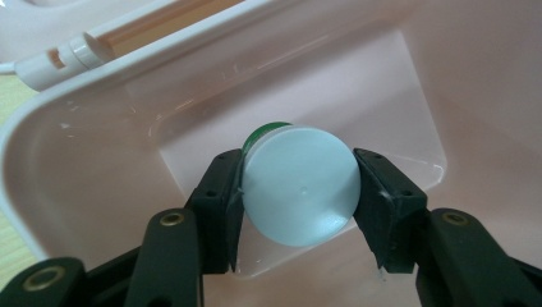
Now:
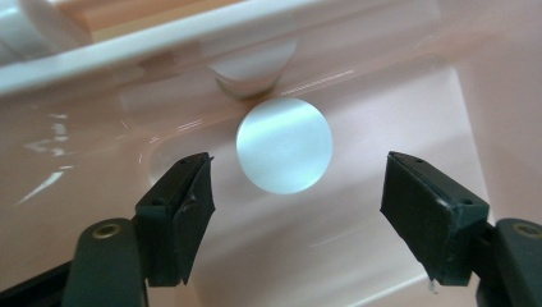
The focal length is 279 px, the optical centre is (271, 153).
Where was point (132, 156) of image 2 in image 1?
[142, 133]
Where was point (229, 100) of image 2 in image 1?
[213, 79]
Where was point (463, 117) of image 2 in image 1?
[412, 71]
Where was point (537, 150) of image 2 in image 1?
[464, 92]
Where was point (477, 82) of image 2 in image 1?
[419, 40]
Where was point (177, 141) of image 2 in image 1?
[176, 117]
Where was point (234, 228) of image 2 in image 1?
hidden
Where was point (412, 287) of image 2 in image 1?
hidden
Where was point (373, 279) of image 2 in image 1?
hidden
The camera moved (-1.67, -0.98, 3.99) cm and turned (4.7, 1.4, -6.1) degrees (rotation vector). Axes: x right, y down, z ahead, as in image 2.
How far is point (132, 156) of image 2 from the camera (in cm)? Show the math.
In image 1: (142, 133)
Lens distortion: small
With the camera's turn undone = (142, 133) rotated by (-4.7, -1.4, 6.1) degrees = (136, 142)
Disparity in y = 142 − 156 = -14 px
Pixels from centre = 142 − 153 = -11 px
Depth = (focal length × move down − pixels from centre × move ahead) ÷ disparity = (279 × (-0.98) − (-11) × 3.99) ÷ (-14) = (-273.42 − (-43.89)) ÷ (-14) = -229.53 ÷ (-14) = 16.4 cm
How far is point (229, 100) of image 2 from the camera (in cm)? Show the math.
In image 1: (213, 79)
Lens distortion: small
With the camera's turn undone = (213, 79) rotated by (-4.7, -1.4, 6.1) degrees = (214, 97)
Disparity in x = 214 − 229 = -15 px
Pixels from centre = 214 − 271 = -57 px
Depth = (focal length × move right − pixels from centre × move ahead) ÷ disparity = (279 × (-1.67) − (-57) × 3.99) ÷ (-15) = (-465.93 − (-227.43)) ÷ (-15) = -238.5 ÷ (-15) = 15.9 cm
